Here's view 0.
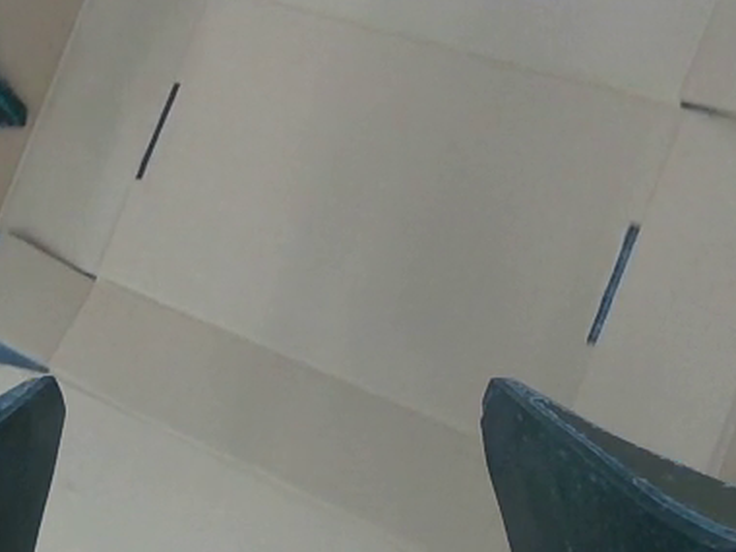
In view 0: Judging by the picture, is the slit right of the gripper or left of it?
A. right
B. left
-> A. right
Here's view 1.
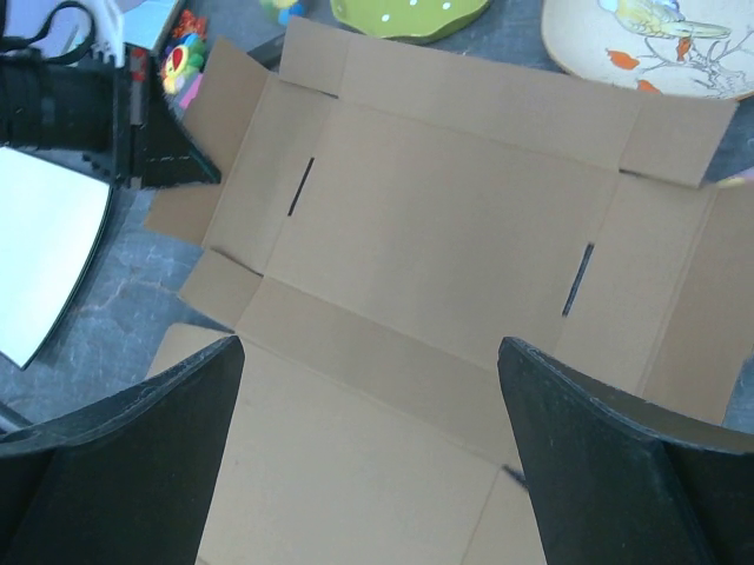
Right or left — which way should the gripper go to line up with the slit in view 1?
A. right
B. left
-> A. right
